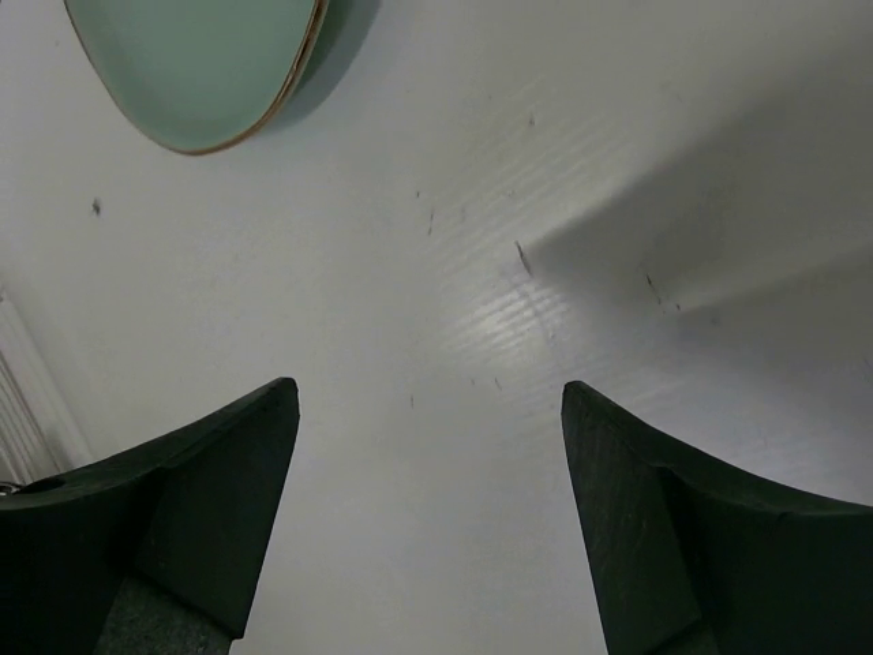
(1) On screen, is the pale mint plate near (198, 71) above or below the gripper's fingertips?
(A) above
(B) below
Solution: (A) above
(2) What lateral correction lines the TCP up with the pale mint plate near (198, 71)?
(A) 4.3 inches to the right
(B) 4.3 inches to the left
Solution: (B) 4.3 inches to the left
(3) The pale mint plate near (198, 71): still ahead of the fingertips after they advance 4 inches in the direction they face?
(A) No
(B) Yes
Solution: (B) Yes
